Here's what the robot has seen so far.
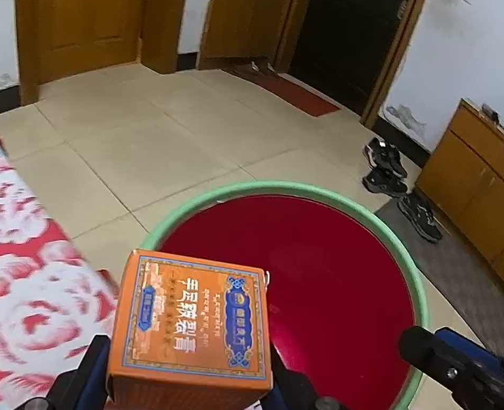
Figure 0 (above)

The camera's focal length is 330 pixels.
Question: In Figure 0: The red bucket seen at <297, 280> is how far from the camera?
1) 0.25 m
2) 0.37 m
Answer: 2) 0.37 m

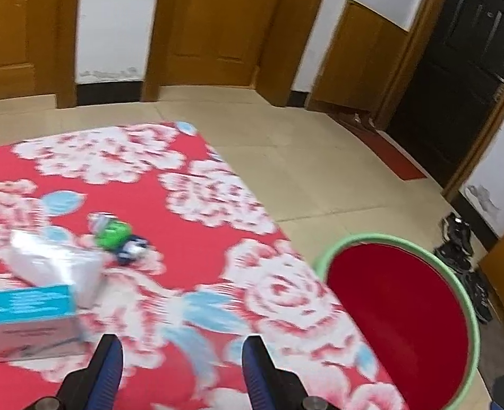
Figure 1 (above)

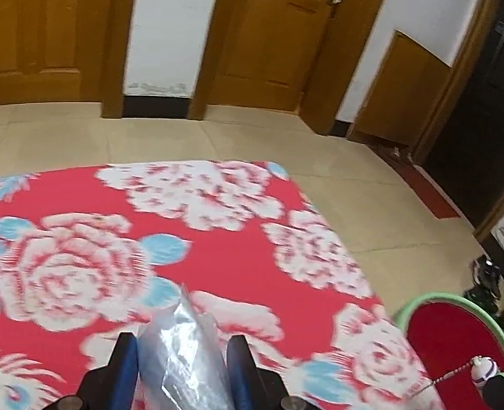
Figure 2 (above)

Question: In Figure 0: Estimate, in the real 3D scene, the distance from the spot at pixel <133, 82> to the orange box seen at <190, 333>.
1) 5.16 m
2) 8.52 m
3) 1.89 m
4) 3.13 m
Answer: 3) 1.89 m

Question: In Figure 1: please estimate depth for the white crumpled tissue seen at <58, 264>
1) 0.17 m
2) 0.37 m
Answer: 1) 0.17 m

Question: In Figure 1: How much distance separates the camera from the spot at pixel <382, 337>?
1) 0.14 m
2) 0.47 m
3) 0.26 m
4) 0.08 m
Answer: 2) 0.47 m

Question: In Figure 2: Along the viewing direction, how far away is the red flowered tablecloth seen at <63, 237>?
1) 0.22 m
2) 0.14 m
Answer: 1) 0.22 m

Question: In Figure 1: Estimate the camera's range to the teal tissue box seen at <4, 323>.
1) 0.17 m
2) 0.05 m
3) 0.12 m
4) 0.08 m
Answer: 3) 0.12 m

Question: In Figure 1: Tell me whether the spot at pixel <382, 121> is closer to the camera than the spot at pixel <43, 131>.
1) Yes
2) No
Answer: 2) No

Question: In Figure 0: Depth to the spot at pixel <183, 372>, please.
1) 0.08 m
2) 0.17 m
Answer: 1) 0.08 m

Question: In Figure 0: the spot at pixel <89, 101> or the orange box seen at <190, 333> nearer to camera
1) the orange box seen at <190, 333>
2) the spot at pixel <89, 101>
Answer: 1) the orange box seen at <190, 333>

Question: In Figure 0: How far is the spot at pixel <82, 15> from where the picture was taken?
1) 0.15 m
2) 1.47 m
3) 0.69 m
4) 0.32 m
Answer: 2) 1.47 m

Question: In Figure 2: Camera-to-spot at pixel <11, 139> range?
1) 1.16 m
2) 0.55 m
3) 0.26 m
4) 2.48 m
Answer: 1) 1.16 m

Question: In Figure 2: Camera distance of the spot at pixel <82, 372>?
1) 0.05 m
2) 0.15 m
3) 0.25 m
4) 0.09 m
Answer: 2) 0.15 m

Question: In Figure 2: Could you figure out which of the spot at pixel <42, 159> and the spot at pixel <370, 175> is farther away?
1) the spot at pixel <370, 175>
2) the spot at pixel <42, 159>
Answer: 1) the spot at pixel <370, 175>

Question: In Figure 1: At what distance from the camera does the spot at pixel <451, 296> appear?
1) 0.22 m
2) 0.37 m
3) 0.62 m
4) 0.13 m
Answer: 2) 0.37 m

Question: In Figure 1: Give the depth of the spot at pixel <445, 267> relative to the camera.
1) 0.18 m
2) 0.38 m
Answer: 2) 0.38 m

